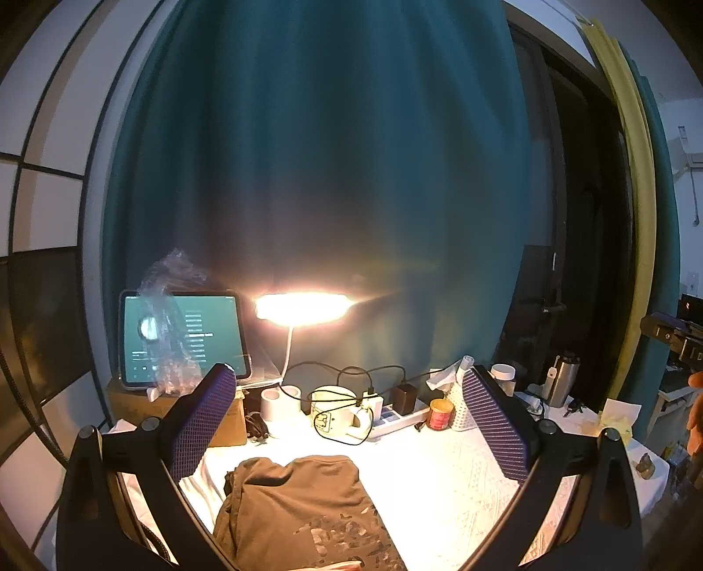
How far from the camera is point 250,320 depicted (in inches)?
19.70

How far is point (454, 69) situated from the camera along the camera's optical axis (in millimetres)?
384

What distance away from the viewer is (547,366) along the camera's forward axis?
723 mm

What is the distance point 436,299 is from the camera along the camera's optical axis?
547 millimetres

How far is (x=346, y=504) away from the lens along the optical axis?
0.32 meters

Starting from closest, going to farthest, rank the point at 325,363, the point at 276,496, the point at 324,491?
the point at 276,496
the point at 324,491
the point at 325,363

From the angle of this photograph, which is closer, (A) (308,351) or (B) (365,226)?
(B) (365,226)

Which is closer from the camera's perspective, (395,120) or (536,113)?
(395,120)

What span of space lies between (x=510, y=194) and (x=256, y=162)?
505 millimetres

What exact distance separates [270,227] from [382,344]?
0.33 m

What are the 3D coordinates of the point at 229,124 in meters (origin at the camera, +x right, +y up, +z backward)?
(-0.229, 0.320, -0.413)

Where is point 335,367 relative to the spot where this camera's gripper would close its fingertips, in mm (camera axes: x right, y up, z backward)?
(-28, -135, -460)

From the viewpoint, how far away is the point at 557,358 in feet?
1.91

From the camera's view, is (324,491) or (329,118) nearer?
(324,491)

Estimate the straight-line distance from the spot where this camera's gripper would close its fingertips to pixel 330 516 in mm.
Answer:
333

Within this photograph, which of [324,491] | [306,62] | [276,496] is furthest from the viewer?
[306,62]

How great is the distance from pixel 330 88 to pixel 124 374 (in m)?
0.63

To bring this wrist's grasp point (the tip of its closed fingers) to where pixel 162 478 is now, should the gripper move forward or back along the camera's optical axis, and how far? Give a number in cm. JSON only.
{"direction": "back", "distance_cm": 8.7}

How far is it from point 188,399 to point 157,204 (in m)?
0.55

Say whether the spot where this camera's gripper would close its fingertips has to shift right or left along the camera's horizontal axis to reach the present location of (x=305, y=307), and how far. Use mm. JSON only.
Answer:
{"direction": "left", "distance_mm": 65}

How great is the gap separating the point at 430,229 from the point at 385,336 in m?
0.24

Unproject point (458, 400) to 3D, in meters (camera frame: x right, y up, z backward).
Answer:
(0.252, -0.251, -0.554)

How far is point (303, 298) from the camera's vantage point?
393 millimetres

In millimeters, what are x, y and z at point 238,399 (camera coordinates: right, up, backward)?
(-189, -186, -413)

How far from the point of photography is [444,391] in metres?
0.59

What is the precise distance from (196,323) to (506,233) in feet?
2.07

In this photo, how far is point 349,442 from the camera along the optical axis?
50.2 cm
